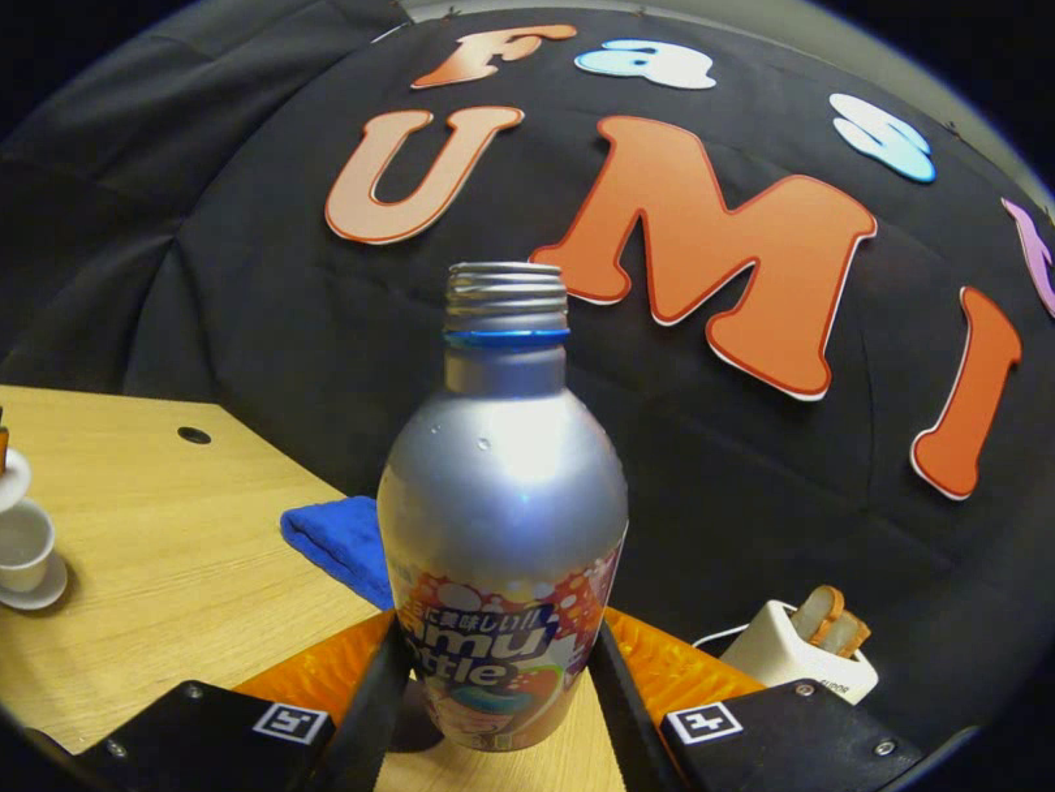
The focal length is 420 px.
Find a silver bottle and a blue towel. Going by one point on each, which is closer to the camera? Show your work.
Silver bottle: at (500, 496), depth ≈ 8.2 cm
Blue towel: at (327, 529), depth ≈ 39.8 cm
Comparison: 8.2 < 39.8
Answer: silver bottle
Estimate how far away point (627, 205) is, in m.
0.40
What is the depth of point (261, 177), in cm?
56.8
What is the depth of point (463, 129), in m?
0.46
